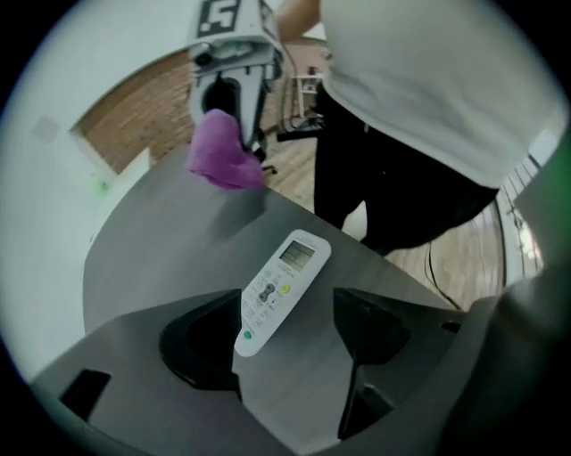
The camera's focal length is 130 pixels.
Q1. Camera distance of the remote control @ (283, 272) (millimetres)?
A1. Somewhere near 129 mm.

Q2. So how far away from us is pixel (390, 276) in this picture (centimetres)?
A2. Around 12.5 cm.

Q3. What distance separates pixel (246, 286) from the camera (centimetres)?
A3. Approximately 14.4 cm.

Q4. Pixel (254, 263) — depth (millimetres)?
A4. 157 mm or so.

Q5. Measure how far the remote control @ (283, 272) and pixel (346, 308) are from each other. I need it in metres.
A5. ~0.072 m

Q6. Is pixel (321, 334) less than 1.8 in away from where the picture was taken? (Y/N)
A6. N

